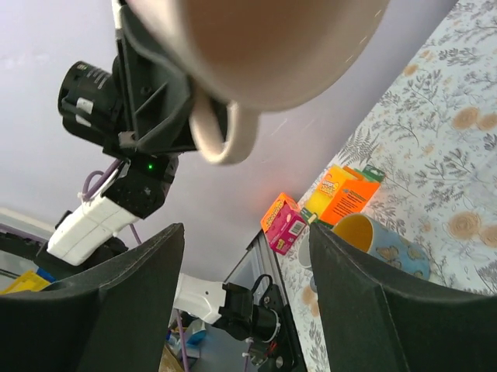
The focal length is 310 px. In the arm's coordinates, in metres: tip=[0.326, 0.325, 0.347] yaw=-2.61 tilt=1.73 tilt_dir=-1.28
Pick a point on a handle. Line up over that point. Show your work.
Handle: pixel (234, 151)
Where the gripper would land: right of the image
Offset right in the image ≈ 0.031 m (measured in the arm's xy plane; from this camera angle, the point appears left of the landing spot)
Offset up in the image ≈ 0.001 m
Image right, in the arm's axes = (cos(yaw), sin(yaw)) = (cos(-2.61), sin(-2.61)) = (-0.862, -0.507)
Image up, in the arm's axes = (-sin(yaw), cos(yaw)) = (0.507, -0.862)
Move = offset right × image right + offset up × image up = 0.031 × (-0.862, -0.507) + 0.001 × (0.507, -0.862) = (-0.026, -0.017) m
Target = tip + move = (0.326, 0.325) + (-0.026, -0.017) = (0.300, 0.308) m
Length of the move = √((-0.026)² + (-0.017)²) = 0.031 m
Lined up to begin with (within 0.02 m)? 0.031 ≥ 0.02, so no
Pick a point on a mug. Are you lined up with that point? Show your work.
Mug: pixel (358, 229)
Where the gripper would land: right of the image
Offset right in the image ≈ -0.062 m
Offset up in the image ≈ 0.208 m
Image right, in the arm's axes = (cos(yaw), sin(yaw)) = (cos(-2.61), sin(-2.61)) = (-0.862, -0.507)
Image up, in the arm's axes = (-sin(yaw), cos(yaw)) = (0.507, -0.862)
Move = offset right × image right + offset up × image up = -0.062 × (-0.862, -0.507) + 0.208 × (0.507, -0.862) = (0.159, -0.148) m
Target = tip + move = (0.326, 0.325) + (0.159, -0.148) = (0.485, 0.177) m
Length of the move = √(0.159² + (-0.148)²) = 0.217 m
Lined up (within 0.02 m)? 0.217 ≥ 0.02, so no
